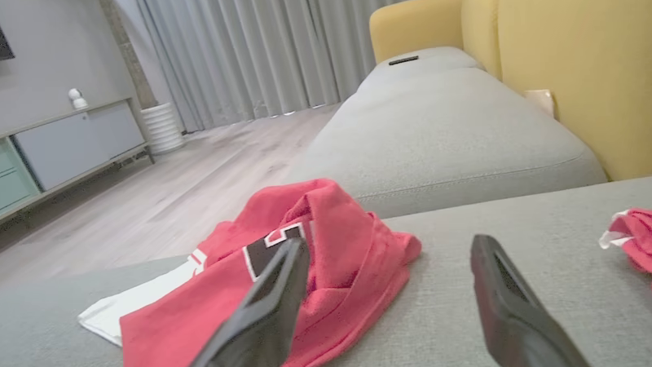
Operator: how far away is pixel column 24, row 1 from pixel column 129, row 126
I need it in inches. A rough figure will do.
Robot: Around 37 inches, point to point.
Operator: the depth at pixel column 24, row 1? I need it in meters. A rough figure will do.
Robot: 2.84 meters from the camera.
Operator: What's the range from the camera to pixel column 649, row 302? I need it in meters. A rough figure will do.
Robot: 0.21 meters.
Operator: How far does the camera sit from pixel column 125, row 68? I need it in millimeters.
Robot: Pixel column 125, row 68 sits about 3584 millimeters away.
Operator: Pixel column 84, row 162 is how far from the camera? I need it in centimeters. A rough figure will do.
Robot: Depth: 260 centimeters.
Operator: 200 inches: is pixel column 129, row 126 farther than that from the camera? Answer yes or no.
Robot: No.
